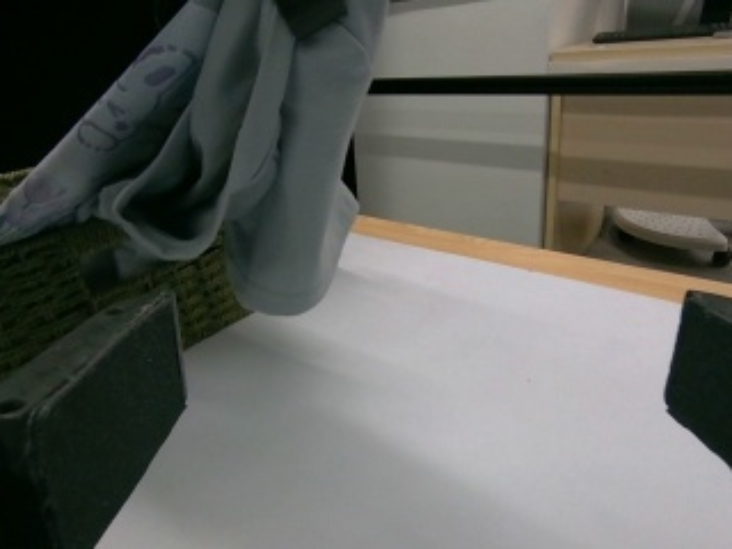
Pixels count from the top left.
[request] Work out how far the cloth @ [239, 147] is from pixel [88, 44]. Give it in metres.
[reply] Estimated: 0.50 metres.
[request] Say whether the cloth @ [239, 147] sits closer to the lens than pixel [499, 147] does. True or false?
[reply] true
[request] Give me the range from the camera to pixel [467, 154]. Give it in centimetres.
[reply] Approximately 148 centimetres.
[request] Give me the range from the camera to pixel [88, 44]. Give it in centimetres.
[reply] Depth: 60 centimetres.
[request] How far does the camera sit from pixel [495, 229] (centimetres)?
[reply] Pixel [495, 229] sits about 154 centimetres away.
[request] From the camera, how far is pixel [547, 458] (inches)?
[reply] Pixel [547, 458] sits about 10 inches away.
